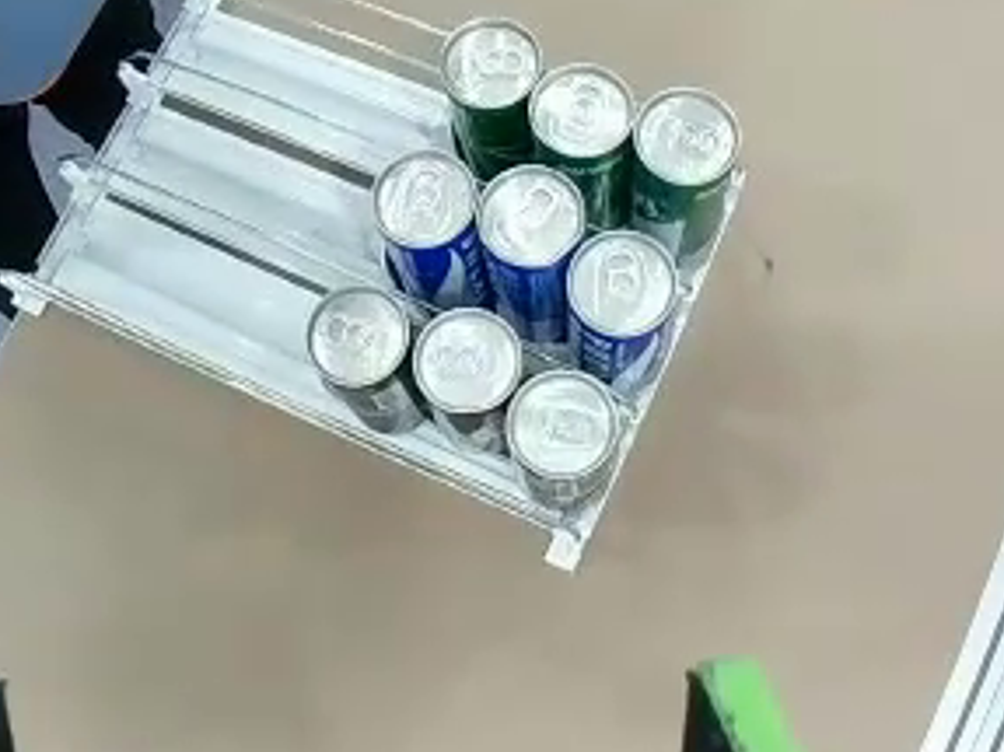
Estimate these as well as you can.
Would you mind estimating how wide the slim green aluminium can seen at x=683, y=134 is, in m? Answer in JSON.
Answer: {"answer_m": 0.048}
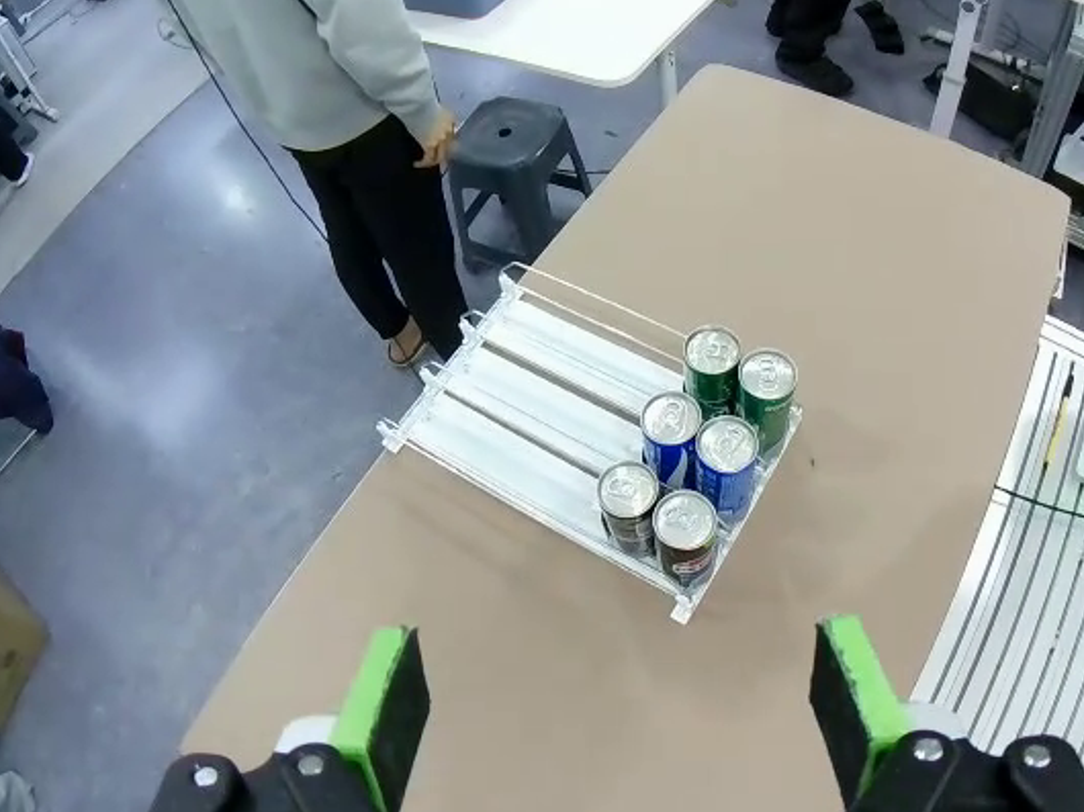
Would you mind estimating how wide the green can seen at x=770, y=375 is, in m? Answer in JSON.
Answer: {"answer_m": 0.047}
